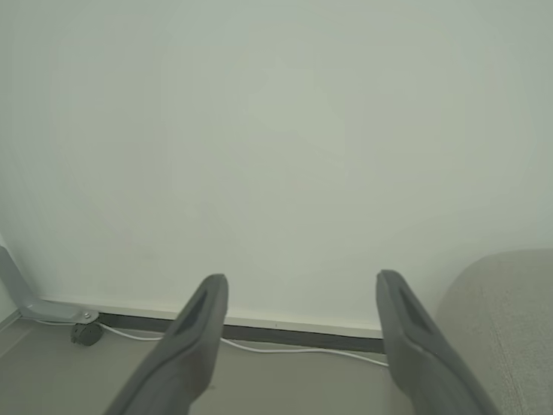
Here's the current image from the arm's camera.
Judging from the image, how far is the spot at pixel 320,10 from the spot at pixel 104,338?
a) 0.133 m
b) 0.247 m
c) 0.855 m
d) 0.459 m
c

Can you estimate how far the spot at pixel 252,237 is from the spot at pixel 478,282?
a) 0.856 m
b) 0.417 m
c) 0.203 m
b

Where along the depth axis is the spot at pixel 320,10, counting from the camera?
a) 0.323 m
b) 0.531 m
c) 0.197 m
b

